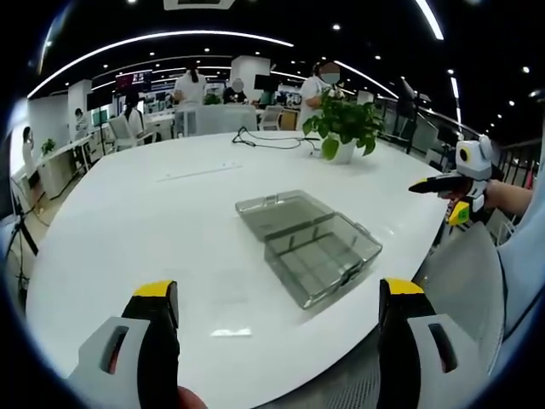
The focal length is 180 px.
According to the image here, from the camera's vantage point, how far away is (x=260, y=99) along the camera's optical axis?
3.500 meters

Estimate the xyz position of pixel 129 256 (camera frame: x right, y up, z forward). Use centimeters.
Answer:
(-25.8, -9.3, 22.3)

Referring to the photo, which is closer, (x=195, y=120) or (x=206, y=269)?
(x=206, y=269)

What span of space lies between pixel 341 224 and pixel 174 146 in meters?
0.846

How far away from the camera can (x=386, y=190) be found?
1.828ft

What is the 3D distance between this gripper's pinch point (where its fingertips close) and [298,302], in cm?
12.4

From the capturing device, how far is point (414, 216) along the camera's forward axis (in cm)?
42.5

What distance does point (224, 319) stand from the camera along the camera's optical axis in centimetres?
18.0

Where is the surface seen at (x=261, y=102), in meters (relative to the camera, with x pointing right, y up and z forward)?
(-0.335, 2.226, 3.515)

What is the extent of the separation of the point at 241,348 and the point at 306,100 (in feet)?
5.802

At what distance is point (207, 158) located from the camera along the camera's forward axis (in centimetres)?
63.5

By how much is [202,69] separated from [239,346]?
6496mm

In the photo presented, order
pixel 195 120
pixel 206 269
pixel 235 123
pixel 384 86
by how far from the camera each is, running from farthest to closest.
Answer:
pixel 384 86 > pixel 235 123 > pixel 195 120 > pixel 206 269

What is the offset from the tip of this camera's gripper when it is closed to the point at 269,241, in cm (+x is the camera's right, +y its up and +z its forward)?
(-1.4, 0.5, 13.6)

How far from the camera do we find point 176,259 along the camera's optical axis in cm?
24.6

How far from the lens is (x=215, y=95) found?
266.5 cm

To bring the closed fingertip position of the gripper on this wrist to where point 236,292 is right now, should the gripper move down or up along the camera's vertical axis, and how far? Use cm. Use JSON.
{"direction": "down", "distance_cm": 6.1}

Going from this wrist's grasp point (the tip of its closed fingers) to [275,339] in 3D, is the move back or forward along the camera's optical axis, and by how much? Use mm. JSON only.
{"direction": "forward", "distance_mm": 51}

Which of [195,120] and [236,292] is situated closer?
[236,292]

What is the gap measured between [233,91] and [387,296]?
438.9 centimetres

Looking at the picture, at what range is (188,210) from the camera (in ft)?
1.165

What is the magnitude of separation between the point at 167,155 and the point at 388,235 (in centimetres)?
83.8

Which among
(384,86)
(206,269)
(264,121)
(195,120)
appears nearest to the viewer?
(206,269)

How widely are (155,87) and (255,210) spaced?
5587mm

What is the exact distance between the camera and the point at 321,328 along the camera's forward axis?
180mm

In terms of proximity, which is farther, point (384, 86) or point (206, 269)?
point (384, 86)

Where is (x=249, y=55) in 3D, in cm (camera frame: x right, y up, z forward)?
(-84.9, 448.1, 403.9)
